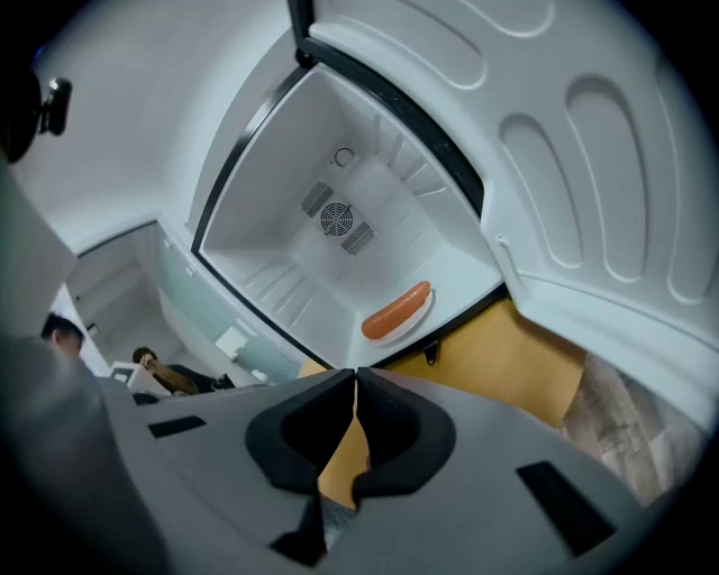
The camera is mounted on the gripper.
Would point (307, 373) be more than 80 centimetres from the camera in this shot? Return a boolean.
False
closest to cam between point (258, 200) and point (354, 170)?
Point (258, 200).
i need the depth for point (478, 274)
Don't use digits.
Twenty-seven centimetres.
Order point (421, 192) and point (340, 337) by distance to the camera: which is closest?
Point (421, 192).
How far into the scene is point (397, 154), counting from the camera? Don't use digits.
Twenty-three centimetres.
